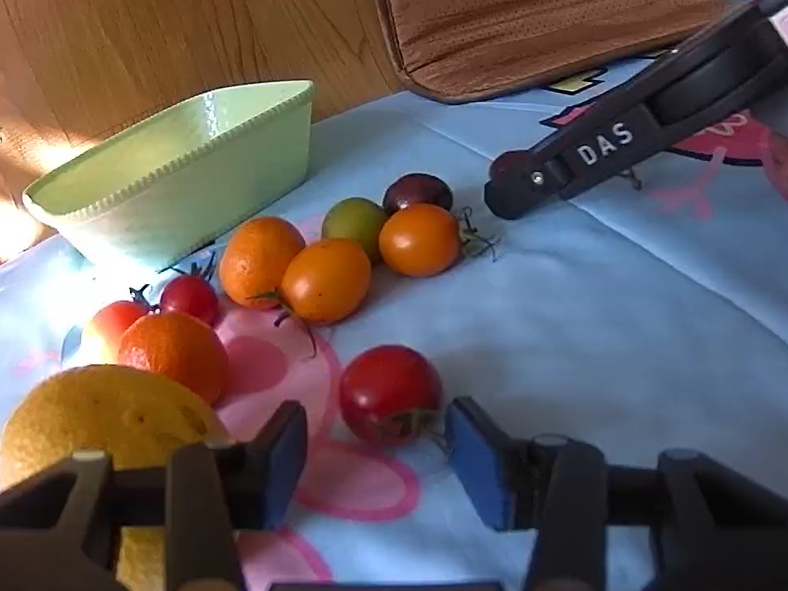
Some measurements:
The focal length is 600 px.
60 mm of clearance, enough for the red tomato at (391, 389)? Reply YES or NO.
YES
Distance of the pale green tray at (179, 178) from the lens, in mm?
286 mm
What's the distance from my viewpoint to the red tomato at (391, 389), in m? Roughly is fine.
0.16 m
